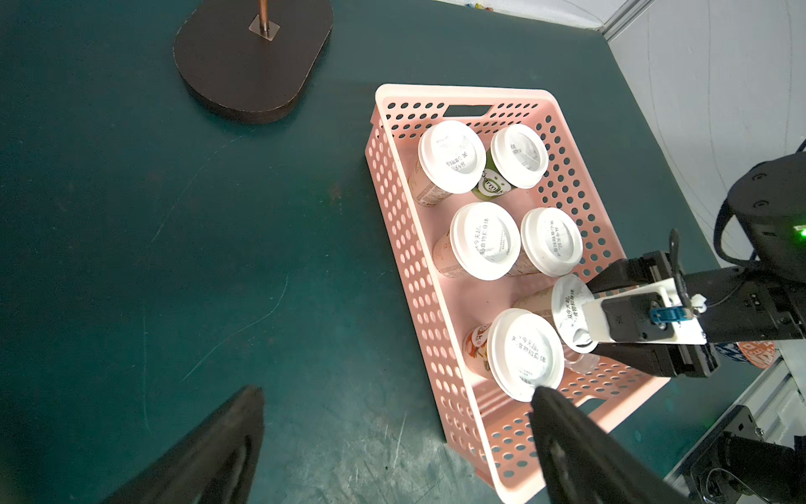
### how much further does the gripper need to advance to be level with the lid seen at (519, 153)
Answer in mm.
About 264 mm.

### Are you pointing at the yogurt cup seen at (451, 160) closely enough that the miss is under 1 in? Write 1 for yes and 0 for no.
0

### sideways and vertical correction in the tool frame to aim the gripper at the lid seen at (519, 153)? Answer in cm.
It's 13.6 cm right and 3.0 cm up in the gripper's frame.

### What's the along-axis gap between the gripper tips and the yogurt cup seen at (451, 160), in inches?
Estimated 8.9 in.

